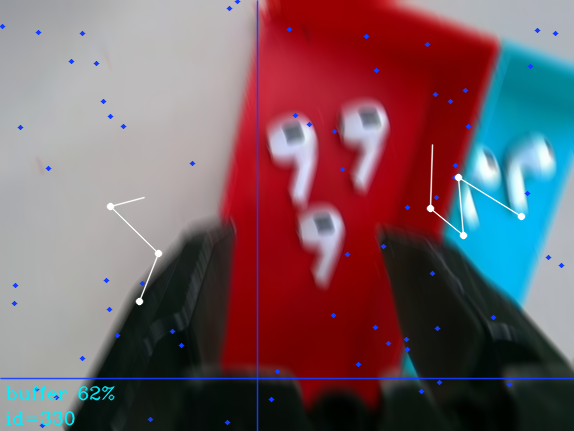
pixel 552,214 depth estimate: 0.162 m.
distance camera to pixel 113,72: 0.124 m.
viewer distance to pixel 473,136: 0.117 m.
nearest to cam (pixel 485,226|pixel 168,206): Pixel 168,206.
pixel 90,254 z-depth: 0.133 m.
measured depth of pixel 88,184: 0.129 m.
